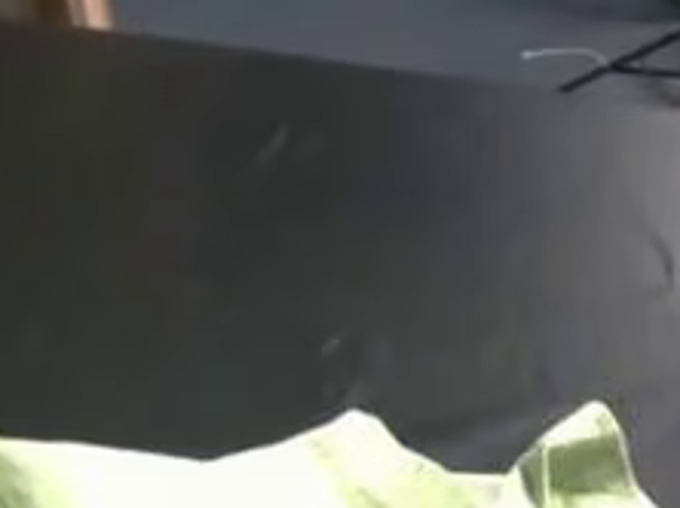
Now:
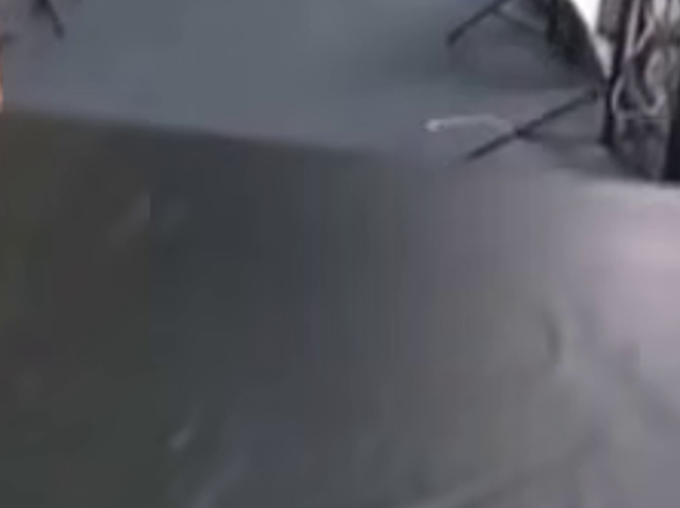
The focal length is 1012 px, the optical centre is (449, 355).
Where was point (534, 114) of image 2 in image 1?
[629, 47]
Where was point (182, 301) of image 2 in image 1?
[321, 219]
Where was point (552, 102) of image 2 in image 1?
[649, 35]
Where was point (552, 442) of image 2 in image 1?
[666, 358]
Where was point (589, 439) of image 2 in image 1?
out of view
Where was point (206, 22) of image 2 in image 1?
out of view
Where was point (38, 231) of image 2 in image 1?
[186, 151]
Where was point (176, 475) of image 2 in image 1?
[324, 374]
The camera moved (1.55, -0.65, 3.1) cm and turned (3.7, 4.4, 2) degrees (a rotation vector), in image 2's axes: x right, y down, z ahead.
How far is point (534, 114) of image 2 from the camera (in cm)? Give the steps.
Same point in image 1: (629, 47)
Lens distortion: small
Without the rotation = (629, 47) rotated by (-3.7, -4.4, -2) degrees = (538, 115)
Shift in x = 538 - 534 = 4 px, too small to triangulate
Estimated depth ≈ 275.4 cm
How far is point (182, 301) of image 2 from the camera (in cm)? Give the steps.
Same point in image 1: (321, 219)
Lens distortion: small
Without the rotation = (321, 219) rotated by (-3.7, -4.4, -2) degrees = (239, 290)
Shift in x = 239 - 182 = 57 px
Pixels from centre = 239 - 449 = -210 px
Depth = (focal length · move right - pixels from centre · move ahead) / shift = (1012 · 1.55 - (-210) · 3.1) / 57 = (1568.6 - (-651)) / 57 = 2219.6 / 57 = 38.9 cm
